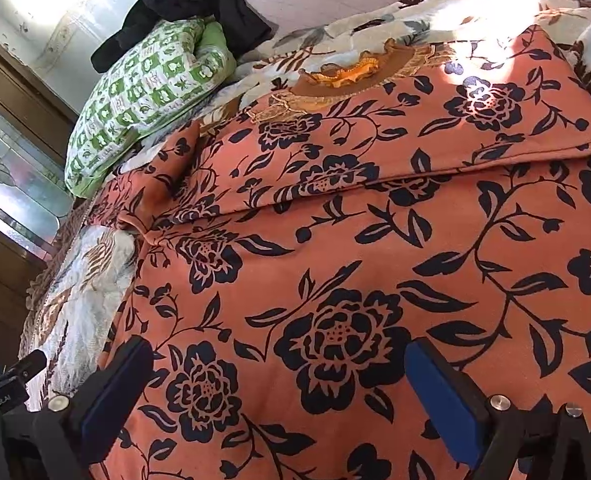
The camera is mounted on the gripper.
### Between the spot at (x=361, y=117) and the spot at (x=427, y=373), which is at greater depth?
The spot at (x=361, y=117).

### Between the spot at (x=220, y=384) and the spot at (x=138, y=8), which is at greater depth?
The spot at (x=138, y=8).

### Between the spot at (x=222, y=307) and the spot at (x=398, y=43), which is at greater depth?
The spot at (x=398, y=43).

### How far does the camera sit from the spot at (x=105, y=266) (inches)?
About 16 inches.

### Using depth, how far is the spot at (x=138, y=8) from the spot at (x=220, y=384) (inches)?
Around 32 inches, point to point.

